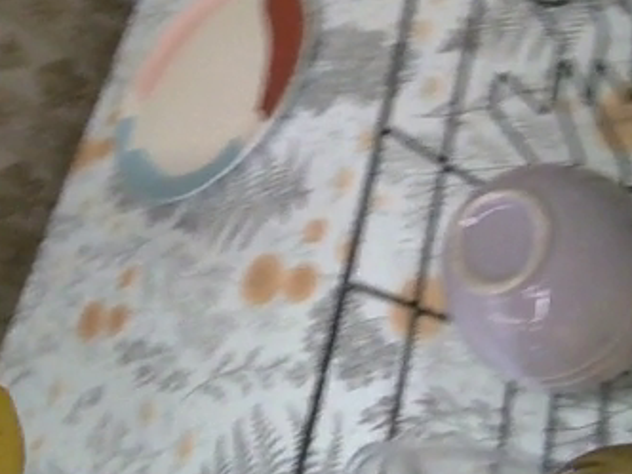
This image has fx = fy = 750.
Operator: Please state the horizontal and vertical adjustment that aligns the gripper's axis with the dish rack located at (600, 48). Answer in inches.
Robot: Move 6.3 inches right and 3.1 inches down.
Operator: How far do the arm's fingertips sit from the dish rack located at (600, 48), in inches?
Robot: I estimate 16.3 inches.
